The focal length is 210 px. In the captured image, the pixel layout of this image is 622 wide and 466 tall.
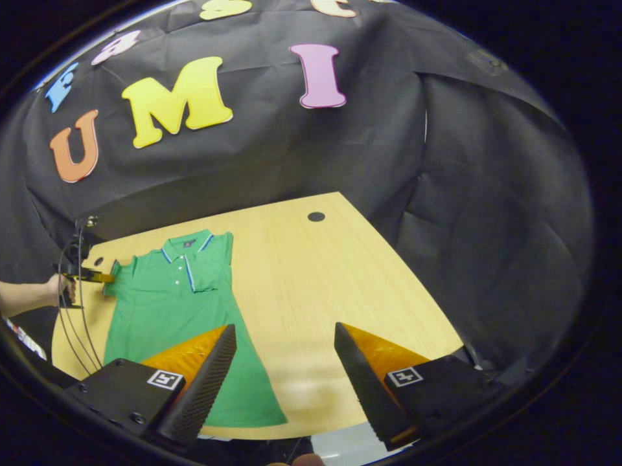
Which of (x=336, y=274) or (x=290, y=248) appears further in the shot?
(x=290, y=248)

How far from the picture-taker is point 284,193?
2.423ft

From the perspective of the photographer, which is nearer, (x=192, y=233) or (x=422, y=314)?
(x=422, y=314)

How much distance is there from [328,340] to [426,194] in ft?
2.543

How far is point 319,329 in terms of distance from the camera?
0.337 meters

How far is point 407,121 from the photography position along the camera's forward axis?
0.639 metres

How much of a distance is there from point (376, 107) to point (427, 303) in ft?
2.327

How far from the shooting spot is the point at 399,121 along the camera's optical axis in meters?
0.636

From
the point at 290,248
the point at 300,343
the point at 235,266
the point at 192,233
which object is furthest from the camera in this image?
the point at 192,233

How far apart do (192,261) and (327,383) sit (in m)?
0.470

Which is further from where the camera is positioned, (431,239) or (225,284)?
(431,239)

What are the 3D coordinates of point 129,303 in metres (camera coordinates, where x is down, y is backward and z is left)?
(0.208, -0.347, 0.454)

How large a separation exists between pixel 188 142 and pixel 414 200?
92.8 centimetres

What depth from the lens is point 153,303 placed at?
1.195ft

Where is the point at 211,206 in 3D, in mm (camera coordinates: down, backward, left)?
(-113, -683, 355)

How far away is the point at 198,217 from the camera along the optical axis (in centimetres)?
69.4

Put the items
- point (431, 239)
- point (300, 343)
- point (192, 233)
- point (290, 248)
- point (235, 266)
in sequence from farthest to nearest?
point (431, 239) → point (192, 233) → point (290, 248) → point (235, 266) → point (300, 343)

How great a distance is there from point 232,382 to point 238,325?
0.130m

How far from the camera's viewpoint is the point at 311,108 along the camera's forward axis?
55.2cm

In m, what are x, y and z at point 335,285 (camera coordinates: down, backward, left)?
(0.125, -0.425, -0.055)

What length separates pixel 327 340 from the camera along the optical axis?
0.316 m

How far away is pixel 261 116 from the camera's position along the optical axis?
530 millimetres

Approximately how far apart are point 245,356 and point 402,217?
0.924 metres
